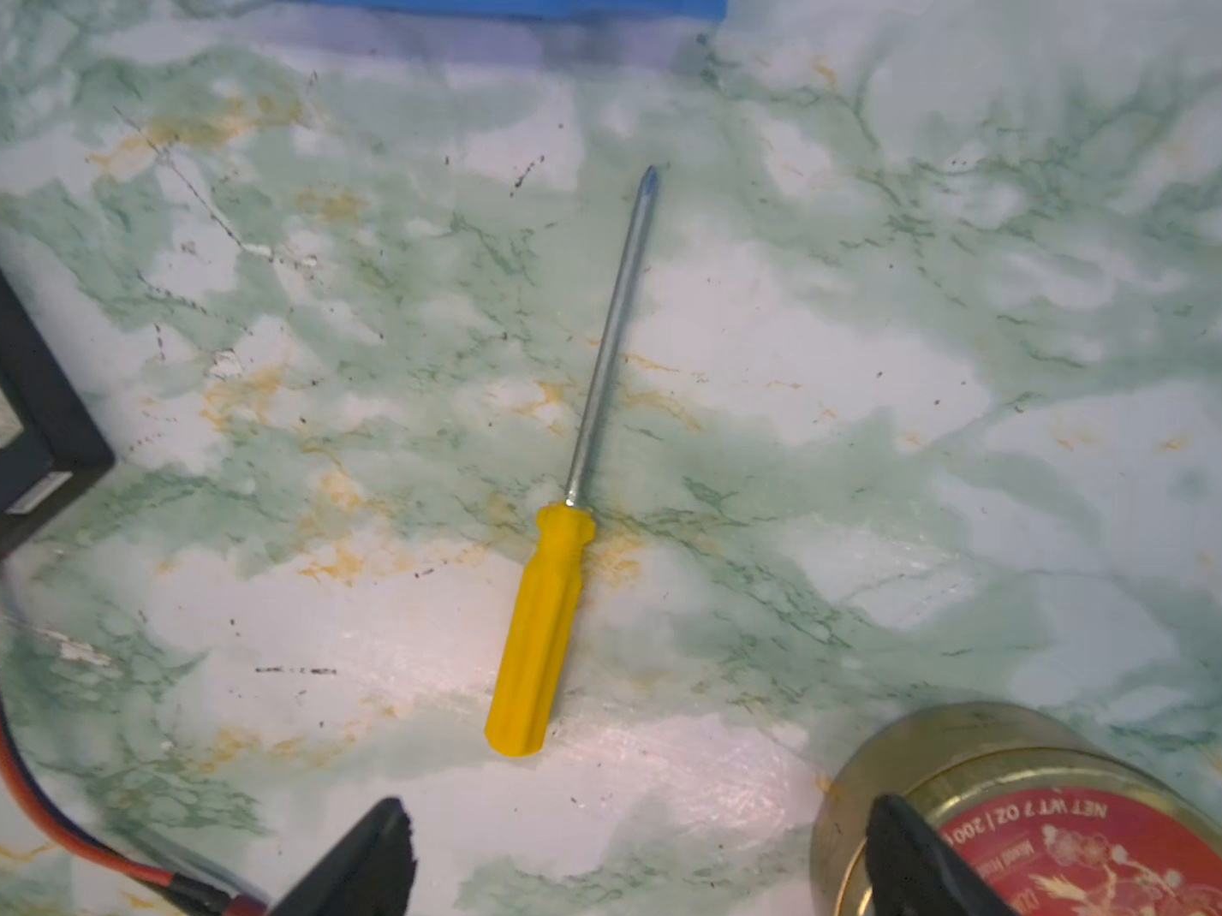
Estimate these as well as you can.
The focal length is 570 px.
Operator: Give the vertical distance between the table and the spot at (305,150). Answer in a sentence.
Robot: Relative to the table, the height of the spot at (305,150) is 0.0 centimeters.
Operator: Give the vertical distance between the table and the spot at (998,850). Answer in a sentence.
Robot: Relative to the table, the height of the spot at (998,850) is 3.9 centimeters.
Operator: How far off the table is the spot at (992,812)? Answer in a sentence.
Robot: The spot at (992,812) is 3.9 centimeters above the table.
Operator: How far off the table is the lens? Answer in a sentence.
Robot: The camera is 17.4 centimeters above the table.
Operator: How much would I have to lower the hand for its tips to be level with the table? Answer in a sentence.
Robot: To bring its tips level with the table, the hand must descend 8.1 centimeters.
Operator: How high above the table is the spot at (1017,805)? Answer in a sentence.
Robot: Relative to the table, the height of the spot at (1017,805) is 3.9 centimeters.
